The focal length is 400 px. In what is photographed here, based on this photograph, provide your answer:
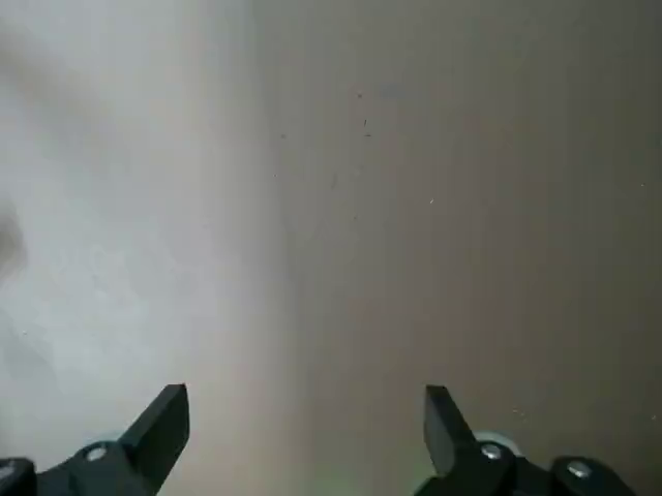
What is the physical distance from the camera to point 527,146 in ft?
1.87

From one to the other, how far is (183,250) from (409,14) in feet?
1.51

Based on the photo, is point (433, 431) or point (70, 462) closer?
point (70, 462)

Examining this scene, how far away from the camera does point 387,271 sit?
1.971ft

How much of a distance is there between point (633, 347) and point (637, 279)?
0.362 feet

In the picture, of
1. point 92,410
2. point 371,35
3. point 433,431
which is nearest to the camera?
point 433,431

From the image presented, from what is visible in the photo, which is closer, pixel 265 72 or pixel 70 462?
pixel 70 462

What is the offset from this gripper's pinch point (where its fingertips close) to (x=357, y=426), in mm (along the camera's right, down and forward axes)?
(49, 231, 489)

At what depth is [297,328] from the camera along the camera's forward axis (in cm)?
61.6

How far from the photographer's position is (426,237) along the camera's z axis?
0.59 meters

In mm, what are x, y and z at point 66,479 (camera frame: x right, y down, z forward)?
(-60, 52, 90)

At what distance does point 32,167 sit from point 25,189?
34 millimetres

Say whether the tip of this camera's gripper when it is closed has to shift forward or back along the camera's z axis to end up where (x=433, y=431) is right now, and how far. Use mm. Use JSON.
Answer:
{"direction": "back", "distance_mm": 29}

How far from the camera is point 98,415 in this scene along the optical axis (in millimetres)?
639

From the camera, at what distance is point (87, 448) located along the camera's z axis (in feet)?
0.31

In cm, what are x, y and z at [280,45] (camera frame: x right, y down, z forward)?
(-7.0, -27.9, 54.5)

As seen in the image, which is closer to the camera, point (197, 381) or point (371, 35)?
point (371, 35)

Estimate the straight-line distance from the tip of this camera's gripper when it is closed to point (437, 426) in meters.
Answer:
0.05

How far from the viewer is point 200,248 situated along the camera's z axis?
1.947 ft

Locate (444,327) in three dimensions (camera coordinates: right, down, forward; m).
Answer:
(0.172, 0.119, 0.616)

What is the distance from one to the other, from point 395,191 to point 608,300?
1.216 feet

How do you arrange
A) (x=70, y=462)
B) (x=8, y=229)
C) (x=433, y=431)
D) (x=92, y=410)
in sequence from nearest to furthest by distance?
(x=70, y=462) < (x=433, y=431) < (x=8, y=229) < (x=92, y=410)

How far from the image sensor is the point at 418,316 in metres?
0.61

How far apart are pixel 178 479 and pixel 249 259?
0.40 metres

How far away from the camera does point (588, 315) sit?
2.013 ft

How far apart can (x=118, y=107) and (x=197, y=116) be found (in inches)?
4.36

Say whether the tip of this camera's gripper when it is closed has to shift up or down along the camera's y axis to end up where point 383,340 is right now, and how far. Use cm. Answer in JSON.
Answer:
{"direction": "down", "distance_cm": 8.6}
